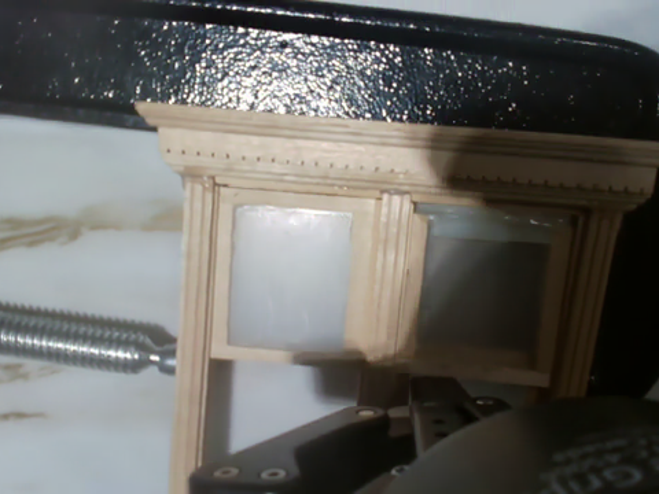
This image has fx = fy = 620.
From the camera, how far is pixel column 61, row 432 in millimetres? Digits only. 251
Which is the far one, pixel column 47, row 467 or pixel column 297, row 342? pixel column 47, row 467
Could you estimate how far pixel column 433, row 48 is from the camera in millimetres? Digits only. 195
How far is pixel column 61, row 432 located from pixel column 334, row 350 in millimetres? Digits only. 123
